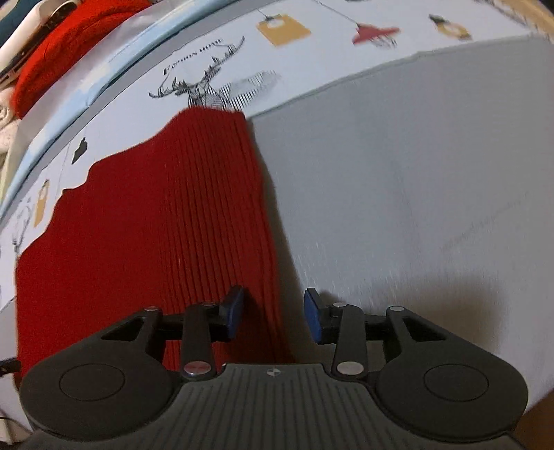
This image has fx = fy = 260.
Along the viewing direction, how far away is the spot at (374, 277), in metres?
=> 0.168 metres.
Along the viewing direction, how far away is the spot at (99, 110), in metres?
=> 0.437 metres.
Along the viewing direction, how far away is the spot at (243, 120), in metres?
=> 0.243 metres.
Along the viewing direction, how far away is the spot at (387, 45), in metres?
=> 0.239 metres.
Along the viewing direction, how far away is the spot at (441, 141), in metres?
=> 0.182 metres.
Along the viewing direction, how far away is the spot at (148, 200), in metres?
=> 0.207 metres.
Tell me the distance between the spot at (441, 141) and the spot at (243, 120). (Unit: metres)
=> 0.190 metres.
Let me know the depth of the spot at (467, 256). (Unit: metres)
=> 0.149 metres.
